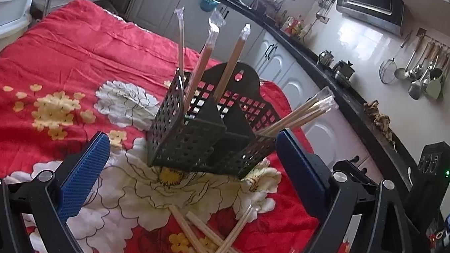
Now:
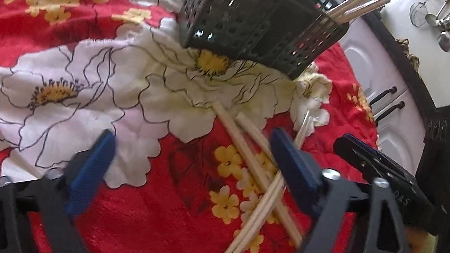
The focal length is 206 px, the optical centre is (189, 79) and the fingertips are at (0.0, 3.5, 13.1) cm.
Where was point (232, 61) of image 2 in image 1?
[186, 173]
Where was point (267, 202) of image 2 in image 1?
out of view
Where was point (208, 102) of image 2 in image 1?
[166, 204]
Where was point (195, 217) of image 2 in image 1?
out of view
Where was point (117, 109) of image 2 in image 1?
[104, 208]
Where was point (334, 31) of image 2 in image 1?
[272, 142]
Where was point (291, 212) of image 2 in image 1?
out of view
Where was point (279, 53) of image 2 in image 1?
[225, 164]
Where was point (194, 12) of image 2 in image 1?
[157, 141]
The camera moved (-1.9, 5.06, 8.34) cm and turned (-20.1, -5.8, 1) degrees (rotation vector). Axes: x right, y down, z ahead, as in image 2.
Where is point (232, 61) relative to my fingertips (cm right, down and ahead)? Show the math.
In image 1: (186, 173)
Lens distortion: too large to triangulate
Depth ≈ 20.4 cm
Right of the camera = (x - centre x) · depth / focal length = (232 - 189) · 20.4 / 206 = 4.3 cm
Down from the camera = (y - centre y) · depth / focal length = (61 - 79) · 20.4 / 206 = -1.8 cm
Offset = (right, down, depth) - fingertips = (4.3, -1.8, 20.4) - (0.0, 3.5, 13.1) = (4.3, -5.3, 7.3) cm
Would the fingertips close on that exact spot? no
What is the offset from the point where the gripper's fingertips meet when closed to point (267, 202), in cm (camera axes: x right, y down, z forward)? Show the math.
In image 1: out of view, so can't triangulate
Depth ≈ 12.9 cm
Right of the camera ≈ 6.0 cm
Down from the camera ≈ 9.5 cm
Offset = (right, down, depth) - fingertips = (6.0, 9.5, 12.9) - (0.0, 3.5, 13.1) = (6.0, 6.0, -0.2) cm
Would the fingertips close on that exact spot? no
